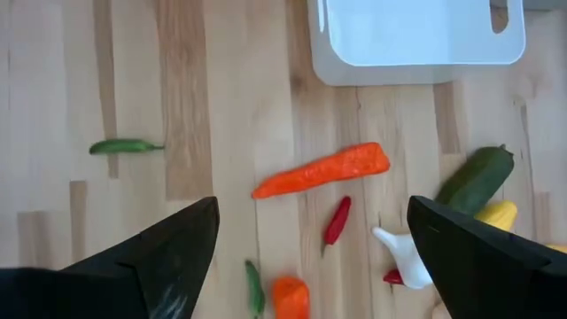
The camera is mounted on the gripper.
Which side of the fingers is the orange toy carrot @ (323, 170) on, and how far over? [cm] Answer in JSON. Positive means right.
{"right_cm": 2.6}
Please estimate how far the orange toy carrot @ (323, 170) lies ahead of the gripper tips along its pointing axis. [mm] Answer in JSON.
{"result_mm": 177}
